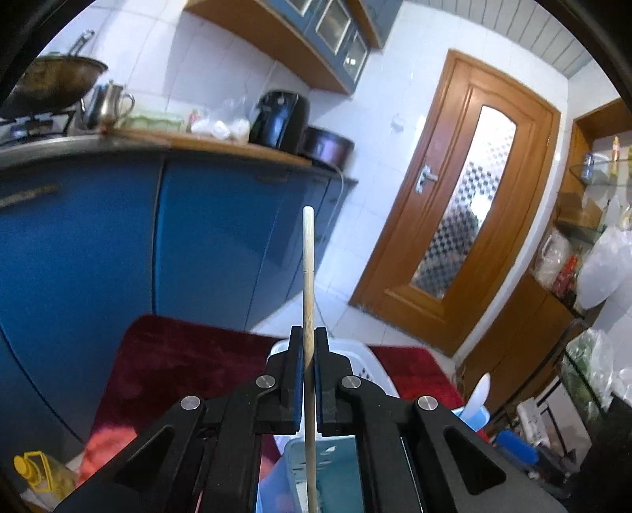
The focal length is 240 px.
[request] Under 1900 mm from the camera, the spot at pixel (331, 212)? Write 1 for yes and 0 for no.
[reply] 1
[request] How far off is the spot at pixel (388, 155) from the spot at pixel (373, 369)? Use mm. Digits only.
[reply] 1373
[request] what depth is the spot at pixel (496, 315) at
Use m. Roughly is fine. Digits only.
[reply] 1.18
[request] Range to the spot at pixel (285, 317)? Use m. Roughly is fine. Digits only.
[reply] 1.34
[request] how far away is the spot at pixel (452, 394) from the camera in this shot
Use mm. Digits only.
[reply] 364
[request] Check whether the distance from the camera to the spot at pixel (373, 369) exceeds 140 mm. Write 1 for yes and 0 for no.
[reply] 1
